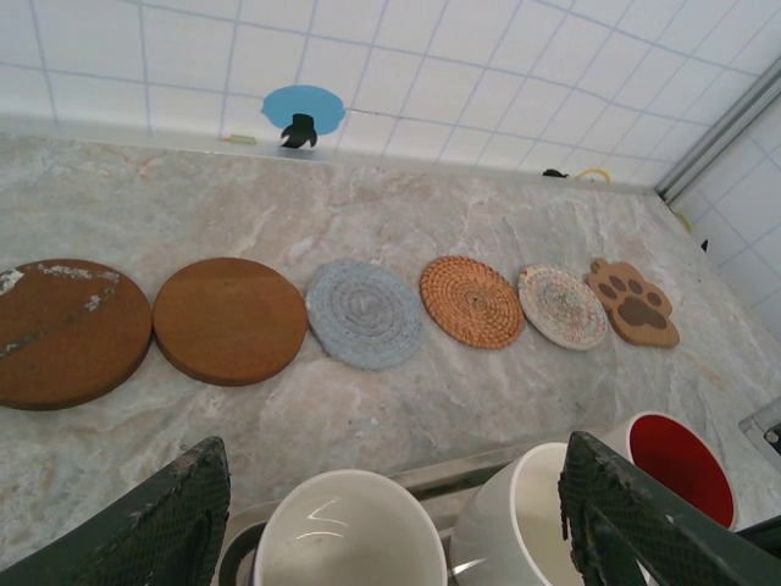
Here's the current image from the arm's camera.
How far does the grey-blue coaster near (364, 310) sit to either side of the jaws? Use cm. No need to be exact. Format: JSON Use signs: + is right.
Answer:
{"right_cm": -2}
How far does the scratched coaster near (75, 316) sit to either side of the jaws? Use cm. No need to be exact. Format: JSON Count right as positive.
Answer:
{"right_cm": -21}
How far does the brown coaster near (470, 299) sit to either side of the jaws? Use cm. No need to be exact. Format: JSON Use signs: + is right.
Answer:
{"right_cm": 7}
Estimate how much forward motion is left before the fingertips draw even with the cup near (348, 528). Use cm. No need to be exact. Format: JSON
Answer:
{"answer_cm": 11}
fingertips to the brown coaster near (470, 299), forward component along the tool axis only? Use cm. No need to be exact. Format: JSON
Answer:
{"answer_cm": 33}
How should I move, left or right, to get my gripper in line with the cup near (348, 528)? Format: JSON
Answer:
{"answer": "left"}
